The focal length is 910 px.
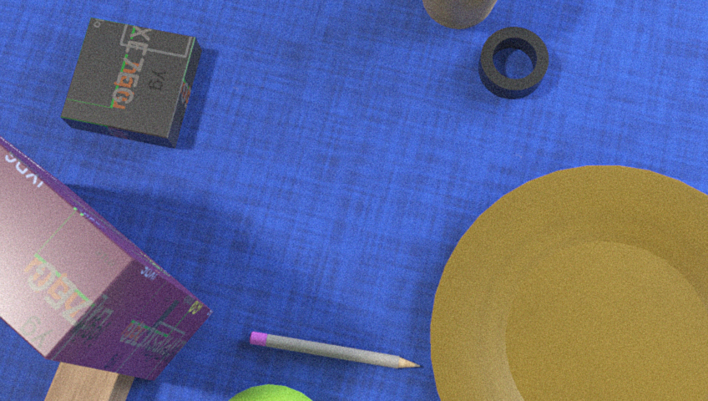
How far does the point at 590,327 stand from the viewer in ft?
2.029

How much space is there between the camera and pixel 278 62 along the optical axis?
0.677 m

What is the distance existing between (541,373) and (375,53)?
0.854 feet

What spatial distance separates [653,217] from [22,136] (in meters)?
0.458

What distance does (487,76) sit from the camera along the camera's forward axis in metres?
0.649

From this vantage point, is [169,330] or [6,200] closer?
[6,200]

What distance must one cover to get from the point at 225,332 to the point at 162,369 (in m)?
0.049

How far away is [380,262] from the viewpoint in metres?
0.638

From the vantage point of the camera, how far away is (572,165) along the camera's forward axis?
651 mm

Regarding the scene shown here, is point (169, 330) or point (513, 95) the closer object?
point (169, 330)

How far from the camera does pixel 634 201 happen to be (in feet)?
2.067

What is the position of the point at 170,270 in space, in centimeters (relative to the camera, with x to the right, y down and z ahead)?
(-13.0, 4.9, 64.1)

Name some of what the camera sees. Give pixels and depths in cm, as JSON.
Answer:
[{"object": "pen", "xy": [330, 350], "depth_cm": 61.6}, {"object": "box", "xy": [83, 280], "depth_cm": 42.9}]

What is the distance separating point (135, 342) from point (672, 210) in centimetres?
37.0

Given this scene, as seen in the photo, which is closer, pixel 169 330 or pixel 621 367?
pixel 169 330

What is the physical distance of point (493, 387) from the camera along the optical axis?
60.6 centimetres

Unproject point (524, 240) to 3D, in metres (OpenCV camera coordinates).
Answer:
(0.118, 0.027, 0.628)

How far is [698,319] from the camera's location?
0.618m
